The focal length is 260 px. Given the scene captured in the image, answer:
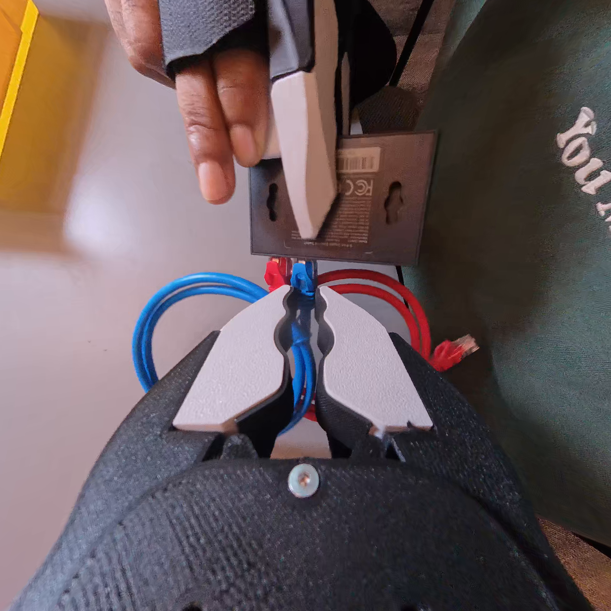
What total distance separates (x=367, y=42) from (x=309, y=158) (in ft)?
0.840

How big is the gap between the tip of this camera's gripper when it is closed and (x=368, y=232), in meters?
0.048

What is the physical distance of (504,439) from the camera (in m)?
0.189

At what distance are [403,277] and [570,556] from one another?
1461 mm

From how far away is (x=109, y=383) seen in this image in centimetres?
20.5

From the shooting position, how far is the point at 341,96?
124mm

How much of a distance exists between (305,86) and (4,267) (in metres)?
0.278

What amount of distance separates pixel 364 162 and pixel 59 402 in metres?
0.271

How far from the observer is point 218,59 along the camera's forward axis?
0.088 metres

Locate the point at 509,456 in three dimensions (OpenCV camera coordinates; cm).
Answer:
(15.1, 11.2, 18.9)

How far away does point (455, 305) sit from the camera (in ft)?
0.649

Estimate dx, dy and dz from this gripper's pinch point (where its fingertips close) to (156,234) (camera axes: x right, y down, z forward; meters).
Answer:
(-0.130, -0.053, 0.080)

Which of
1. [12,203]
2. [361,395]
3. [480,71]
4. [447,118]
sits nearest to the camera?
[361,395]

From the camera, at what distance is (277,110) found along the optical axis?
0.090 m

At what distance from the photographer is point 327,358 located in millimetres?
83

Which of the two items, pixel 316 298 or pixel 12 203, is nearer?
pixel 316 298

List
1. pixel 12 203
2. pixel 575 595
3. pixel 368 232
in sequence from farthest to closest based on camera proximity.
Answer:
pixel 12 203, pixel 368 232, pixel 575 595

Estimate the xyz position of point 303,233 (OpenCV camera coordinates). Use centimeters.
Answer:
(-0.1, -3.2, 11.3)

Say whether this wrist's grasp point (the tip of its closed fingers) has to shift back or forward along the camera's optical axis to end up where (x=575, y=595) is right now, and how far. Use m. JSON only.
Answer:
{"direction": "back", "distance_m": 0.104}

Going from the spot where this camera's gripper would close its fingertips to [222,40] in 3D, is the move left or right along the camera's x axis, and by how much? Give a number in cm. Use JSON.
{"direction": "left", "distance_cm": 2.6}

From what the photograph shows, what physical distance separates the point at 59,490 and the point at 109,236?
20.0 cm

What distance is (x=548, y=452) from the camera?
0.539 feet

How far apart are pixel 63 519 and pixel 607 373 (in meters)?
0.360

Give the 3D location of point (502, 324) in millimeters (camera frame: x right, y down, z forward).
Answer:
(132, 12, 171)

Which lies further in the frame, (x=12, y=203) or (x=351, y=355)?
(x=12, y=203)

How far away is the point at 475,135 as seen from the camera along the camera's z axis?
17.1 centimetres

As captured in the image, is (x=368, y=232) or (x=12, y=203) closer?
(x=368, y=232)
